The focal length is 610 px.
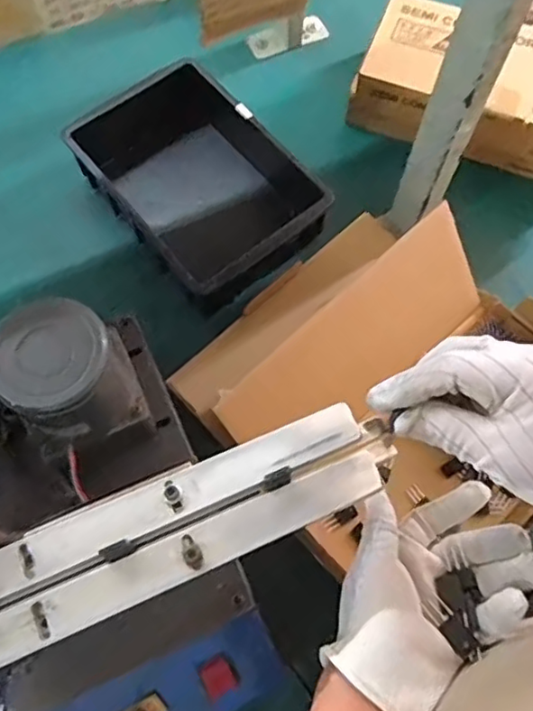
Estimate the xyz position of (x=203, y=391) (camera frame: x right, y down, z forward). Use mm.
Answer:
(-71, 40, 684)

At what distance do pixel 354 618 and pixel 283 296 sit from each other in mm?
402

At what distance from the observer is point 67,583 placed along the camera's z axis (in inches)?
12.88

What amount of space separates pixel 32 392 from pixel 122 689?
23.4cm

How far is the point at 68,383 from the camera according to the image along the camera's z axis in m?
0.37

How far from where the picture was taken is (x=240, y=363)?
2.285ft

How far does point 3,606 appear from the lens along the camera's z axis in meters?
0.32

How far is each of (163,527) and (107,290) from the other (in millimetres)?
444

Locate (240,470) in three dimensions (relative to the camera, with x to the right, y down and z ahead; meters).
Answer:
(-0.015, 0.066, 0.350)

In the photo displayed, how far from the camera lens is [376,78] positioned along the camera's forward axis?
0.73 meters

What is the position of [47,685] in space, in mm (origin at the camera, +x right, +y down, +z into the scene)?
(-152, 228, 424)

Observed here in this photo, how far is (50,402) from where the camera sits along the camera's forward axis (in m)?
0.37

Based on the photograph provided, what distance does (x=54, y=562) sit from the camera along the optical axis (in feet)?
1.09

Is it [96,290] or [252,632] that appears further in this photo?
[96,290]

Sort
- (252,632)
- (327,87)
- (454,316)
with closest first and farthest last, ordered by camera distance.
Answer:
(252,632), (454,316), (327,87)

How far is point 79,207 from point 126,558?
2.662 ft

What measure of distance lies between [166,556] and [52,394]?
121mm

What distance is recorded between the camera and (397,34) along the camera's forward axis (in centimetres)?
76.9

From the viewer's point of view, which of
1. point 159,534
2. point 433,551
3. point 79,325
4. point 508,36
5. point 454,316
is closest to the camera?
point 159,534

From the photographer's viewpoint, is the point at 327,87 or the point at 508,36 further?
the point at 327,87

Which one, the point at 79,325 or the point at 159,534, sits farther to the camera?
the point at 79,325

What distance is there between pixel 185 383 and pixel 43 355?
1.037 ft

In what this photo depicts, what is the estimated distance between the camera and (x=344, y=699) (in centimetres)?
34.9
